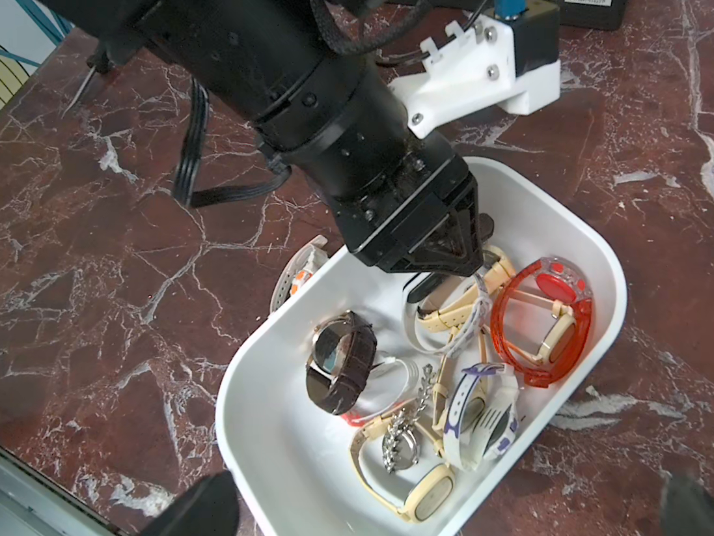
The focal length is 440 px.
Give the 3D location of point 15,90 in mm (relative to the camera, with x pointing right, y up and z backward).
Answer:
(-477, 240, -724)

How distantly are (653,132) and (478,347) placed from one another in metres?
0.23

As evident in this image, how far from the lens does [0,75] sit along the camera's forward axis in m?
0.71

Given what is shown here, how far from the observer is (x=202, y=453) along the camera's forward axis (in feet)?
1.18

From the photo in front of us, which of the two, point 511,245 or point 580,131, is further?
point 580,131

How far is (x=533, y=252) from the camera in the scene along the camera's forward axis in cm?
30.5

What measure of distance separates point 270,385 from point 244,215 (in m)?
0.17

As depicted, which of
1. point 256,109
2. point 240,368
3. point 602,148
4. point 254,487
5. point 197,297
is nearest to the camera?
point 256,109

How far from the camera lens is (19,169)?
22.88 inches

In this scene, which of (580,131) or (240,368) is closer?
(240,368)

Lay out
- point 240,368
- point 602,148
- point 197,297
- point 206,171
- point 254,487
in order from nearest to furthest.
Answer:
point 254,487, point 240,368, point 602,148, point 197,297, point 206,171

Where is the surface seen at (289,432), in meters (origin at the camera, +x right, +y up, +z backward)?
(-0.043, -0.105, -0.325)

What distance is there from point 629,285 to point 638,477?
0.12 m

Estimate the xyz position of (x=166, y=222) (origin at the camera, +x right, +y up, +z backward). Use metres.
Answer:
(-0.178, 0.043, -0.469)

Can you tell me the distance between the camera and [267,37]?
0.17 metres

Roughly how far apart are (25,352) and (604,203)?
20.40 inches

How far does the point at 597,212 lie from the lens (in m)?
0.32

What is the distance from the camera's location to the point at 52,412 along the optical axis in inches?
16.67

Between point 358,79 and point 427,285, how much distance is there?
0.496ft

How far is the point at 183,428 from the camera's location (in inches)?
14.70

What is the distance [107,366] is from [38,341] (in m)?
0.09

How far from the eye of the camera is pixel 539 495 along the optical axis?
0.26 metres

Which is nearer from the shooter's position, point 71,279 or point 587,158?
point 587,158
